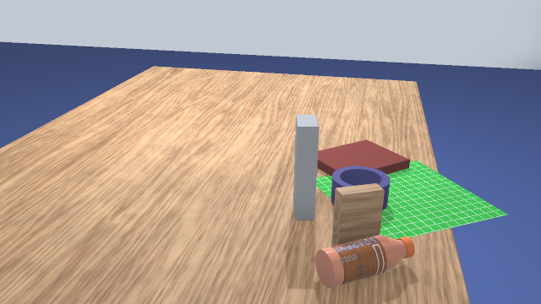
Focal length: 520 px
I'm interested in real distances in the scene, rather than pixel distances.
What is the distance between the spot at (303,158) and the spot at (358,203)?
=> 13.0 centimetres.
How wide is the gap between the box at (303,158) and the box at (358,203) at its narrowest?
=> 8.7 centimetres.
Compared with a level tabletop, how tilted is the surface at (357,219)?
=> 90°.
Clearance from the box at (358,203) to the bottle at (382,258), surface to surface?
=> 2.0 centimetres.
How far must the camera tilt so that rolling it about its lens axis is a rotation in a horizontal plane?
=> 68°.
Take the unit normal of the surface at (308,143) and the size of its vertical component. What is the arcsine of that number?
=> 0°.
